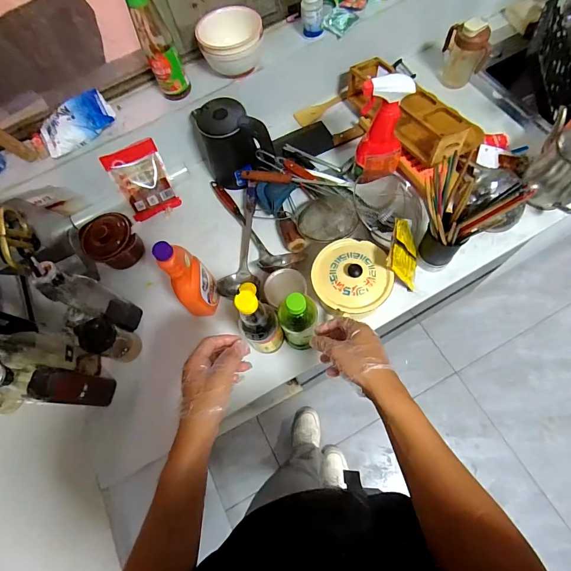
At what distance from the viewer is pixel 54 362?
0.685 meters

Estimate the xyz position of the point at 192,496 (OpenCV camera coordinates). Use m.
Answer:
(-0.105, 0.240, 0.392)

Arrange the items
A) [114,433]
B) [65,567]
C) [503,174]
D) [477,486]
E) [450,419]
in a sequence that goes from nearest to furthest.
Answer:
[477,486]
[114,433]
[503,174]
[65,567]
[450,419]

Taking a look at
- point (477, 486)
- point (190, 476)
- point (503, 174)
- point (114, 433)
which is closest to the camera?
point (477, 486)

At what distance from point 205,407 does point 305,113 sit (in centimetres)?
80.6

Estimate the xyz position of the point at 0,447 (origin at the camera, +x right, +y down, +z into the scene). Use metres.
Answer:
(-0.686, 0.390, 0.830)

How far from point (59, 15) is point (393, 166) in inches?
29.00

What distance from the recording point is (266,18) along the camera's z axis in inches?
32.71

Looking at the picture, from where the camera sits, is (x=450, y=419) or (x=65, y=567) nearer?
(x=65, y=567)

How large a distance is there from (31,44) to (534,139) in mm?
1120

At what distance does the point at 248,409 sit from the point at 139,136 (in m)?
1.075

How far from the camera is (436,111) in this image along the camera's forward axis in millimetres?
752

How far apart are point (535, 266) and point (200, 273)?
5.062ft

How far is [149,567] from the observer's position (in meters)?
0.360

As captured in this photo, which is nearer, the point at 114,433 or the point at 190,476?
the point at 190,476

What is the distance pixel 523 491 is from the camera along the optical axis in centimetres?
126.6

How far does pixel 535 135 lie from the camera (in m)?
0.856

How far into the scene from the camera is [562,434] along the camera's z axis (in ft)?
4.340

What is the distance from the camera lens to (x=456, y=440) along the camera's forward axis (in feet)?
4.422

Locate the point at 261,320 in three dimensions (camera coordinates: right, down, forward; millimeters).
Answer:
(-38, 56, 549)

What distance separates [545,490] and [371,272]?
1.257 m

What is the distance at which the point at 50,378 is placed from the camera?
55.9cm

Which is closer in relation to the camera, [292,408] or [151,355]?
[151,355]
